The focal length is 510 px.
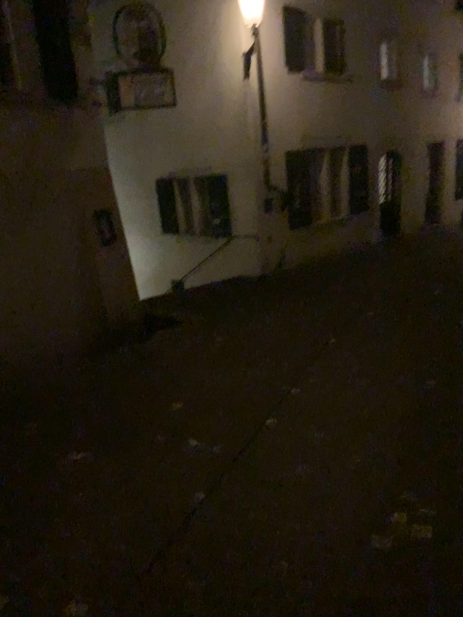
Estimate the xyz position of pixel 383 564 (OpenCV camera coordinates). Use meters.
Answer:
(0.67, 1.14, 2.24)

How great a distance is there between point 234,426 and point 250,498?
3.50ft

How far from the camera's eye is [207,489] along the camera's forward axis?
2998mm

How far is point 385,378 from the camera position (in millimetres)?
4707

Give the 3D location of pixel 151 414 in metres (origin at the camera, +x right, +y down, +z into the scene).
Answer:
(-0.63, 0.91, 4.14)

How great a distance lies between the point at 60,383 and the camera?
16.0 ft

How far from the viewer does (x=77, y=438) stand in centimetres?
371

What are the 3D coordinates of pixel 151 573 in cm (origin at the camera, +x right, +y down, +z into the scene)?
(-35, 121, 229)

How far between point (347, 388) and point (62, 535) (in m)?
2.78

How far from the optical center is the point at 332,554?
91.3 inches

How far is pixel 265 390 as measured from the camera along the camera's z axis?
4.68 m

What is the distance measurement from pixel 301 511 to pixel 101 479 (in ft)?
4.06

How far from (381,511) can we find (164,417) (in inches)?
77.3

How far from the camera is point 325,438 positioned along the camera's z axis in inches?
141

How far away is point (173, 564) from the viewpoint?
2346 millimetres

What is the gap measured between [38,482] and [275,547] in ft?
5.05

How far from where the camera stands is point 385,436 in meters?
3.53
